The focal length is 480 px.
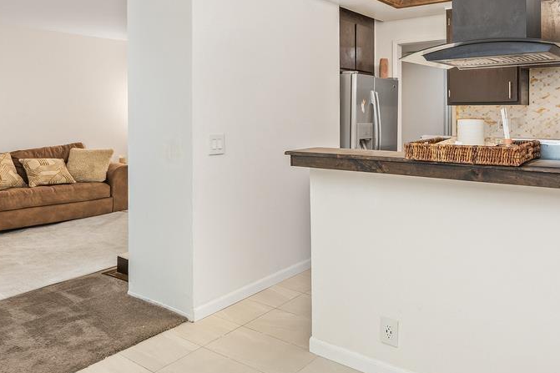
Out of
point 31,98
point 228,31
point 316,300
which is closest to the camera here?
point 316,300

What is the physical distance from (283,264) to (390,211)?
177 centimetres

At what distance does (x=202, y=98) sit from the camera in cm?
306

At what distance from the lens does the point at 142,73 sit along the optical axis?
333 centimetres

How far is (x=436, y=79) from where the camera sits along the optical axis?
5.73m

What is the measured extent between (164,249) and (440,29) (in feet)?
10.1

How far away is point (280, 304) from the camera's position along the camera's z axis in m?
3.39

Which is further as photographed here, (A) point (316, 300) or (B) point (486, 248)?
(A) point (316, 300)

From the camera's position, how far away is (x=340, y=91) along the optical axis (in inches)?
167

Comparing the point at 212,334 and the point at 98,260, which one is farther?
the point at 98,260

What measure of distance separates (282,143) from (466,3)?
1.94m

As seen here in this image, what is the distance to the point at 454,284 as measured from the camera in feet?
6.78

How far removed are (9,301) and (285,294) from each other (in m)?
1.90

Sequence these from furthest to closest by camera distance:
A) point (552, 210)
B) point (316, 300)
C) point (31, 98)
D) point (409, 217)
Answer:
1. point (31, 98)
2. point (316, 300)
3. point (409, 217)
4. point (552, 210)

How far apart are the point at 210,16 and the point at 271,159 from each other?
3.75 feet

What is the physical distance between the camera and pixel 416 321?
222 cm

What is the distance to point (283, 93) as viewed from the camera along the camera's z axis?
144 inches

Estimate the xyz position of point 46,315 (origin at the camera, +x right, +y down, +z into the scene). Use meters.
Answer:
(-1.47, 0.80, 3.41)

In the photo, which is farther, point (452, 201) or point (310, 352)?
point (310, 352)

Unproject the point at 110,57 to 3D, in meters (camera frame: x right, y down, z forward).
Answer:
(-2.56, -2.01, 7.52)

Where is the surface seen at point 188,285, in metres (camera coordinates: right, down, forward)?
(-0.56, 0.61, 3.23)

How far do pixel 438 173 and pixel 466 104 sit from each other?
225 centimetres

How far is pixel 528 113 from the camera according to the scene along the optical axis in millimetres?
3729
